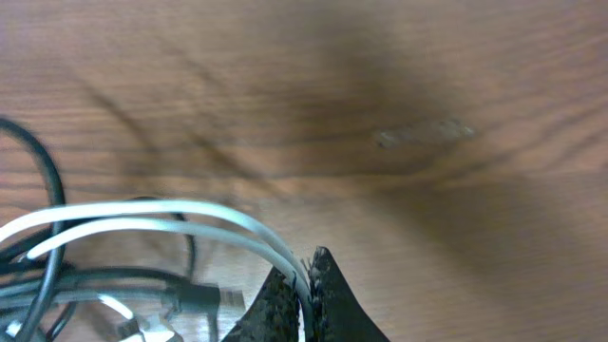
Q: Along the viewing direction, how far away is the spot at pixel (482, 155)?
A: ~0.246 m
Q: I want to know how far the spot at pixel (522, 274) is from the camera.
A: ~0.231 m
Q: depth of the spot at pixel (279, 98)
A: ~0.248 m
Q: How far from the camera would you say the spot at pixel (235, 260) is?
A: ~0.225 m
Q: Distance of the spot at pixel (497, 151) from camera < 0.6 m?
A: yes
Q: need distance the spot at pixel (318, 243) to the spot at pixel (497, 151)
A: ~0.162 m
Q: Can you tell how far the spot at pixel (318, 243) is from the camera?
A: ~0.229 m
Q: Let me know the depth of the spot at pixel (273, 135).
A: ~0.243 m
